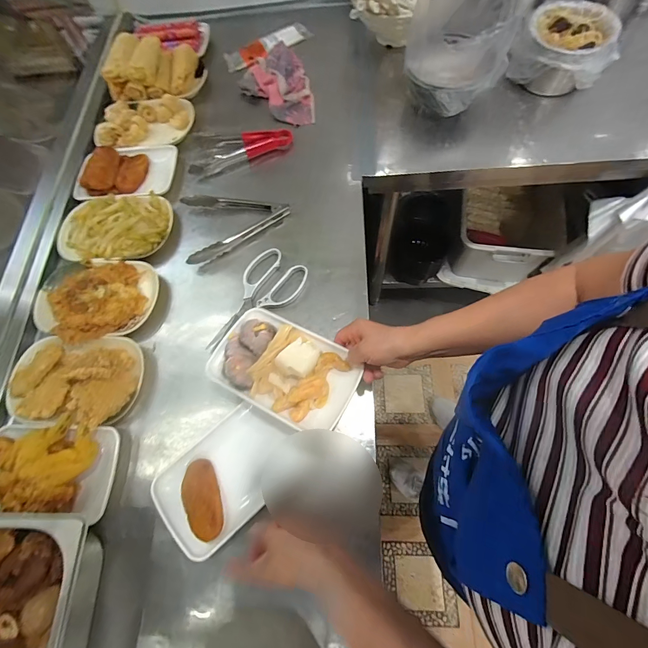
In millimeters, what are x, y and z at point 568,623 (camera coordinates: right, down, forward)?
(121, 148, 168)

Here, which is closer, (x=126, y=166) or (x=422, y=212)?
(x=126, y=166)

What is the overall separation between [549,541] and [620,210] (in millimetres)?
860

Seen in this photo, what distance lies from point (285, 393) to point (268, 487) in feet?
0.47

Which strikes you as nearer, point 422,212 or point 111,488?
point 111,488

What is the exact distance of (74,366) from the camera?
0.51 m

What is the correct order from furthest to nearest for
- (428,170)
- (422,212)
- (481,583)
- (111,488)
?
(422,212) > (428,170) > (111,488) > (481,583)

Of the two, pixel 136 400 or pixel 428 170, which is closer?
pixel 136 400

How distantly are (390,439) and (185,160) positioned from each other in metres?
1.05

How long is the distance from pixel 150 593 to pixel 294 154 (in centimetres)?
80.5

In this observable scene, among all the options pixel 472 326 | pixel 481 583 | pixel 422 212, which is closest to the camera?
pixel 481 583

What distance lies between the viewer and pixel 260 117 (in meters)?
0.77

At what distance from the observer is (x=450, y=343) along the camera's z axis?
0.41 meters

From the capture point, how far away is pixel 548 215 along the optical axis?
1209 millimetres

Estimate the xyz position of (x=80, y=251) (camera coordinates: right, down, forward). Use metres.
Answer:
(-0.474, -0.141, 0.659)

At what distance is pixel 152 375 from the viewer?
0.56m

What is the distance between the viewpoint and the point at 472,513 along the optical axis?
25.8 centimetres

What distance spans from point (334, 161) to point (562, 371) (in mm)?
670

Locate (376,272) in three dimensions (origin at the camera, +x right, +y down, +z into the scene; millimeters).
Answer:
(199, -195, 1276)

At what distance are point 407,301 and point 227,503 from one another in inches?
44.41

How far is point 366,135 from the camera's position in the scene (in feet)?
2.51

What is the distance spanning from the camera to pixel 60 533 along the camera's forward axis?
41.3 centimetres

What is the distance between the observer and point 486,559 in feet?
0.74
